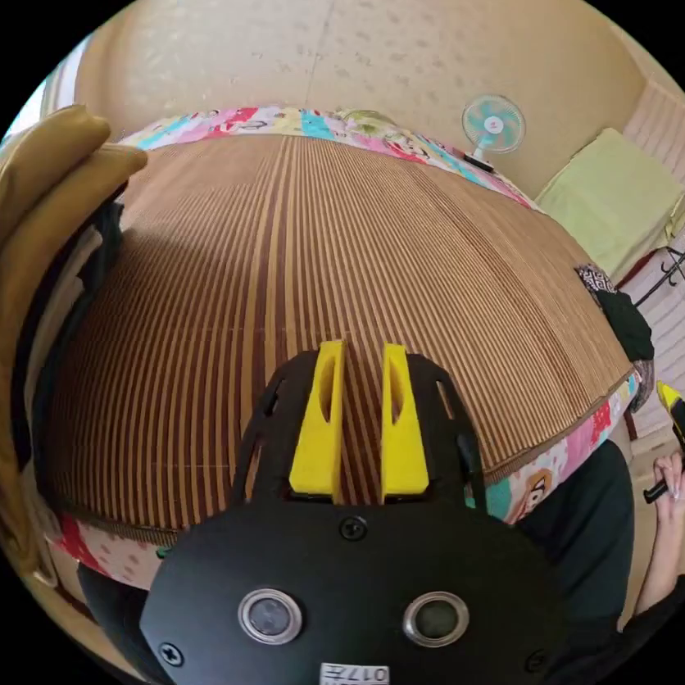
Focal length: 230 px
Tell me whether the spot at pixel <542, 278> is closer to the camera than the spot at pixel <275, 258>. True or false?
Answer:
False
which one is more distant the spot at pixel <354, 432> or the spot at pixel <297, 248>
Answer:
spot at pixel <297, 248>
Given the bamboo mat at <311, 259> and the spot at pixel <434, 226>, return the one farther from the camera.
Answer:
spot at pixel <434, 226>
